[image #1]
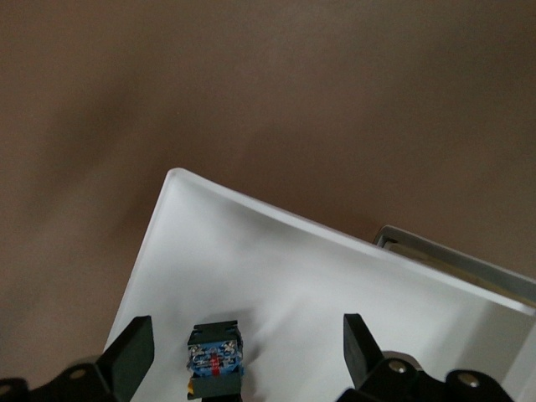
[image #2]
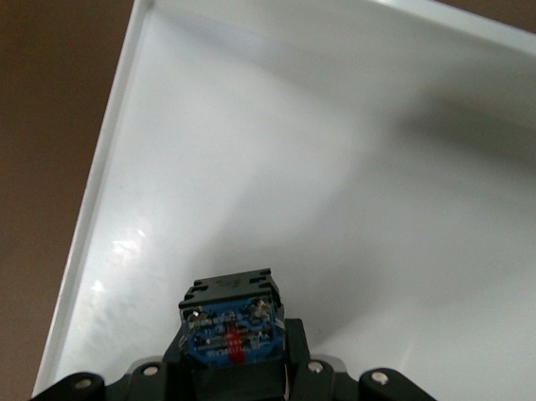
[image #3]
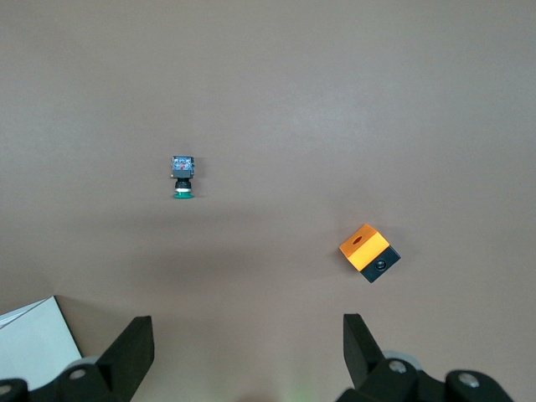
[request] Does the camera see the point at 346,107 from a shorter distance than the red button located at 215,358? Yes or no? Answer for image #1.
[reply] No
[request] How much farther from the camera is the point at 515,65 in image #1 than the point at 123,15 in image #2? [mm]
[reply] 183
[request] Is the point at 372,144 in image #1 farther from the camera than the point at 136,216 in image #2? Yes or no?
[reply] Yes
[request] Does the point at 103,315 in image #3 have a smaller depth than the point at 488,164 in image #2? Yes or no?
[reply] No
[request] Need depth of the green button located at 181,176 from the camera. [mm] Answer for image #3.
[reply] 598
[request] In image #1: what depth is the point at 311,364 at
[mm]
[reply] 254
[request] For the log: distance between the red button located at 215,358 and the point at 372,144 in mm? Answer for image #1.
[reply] 288
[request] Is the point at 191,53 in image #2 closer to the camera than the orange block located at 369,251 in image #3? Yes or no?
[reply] Yes
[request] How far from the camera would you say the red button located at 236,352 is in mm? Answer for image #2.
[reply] 128
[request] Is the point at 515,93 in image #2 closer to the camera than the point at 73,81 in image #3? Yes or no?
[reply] Yes
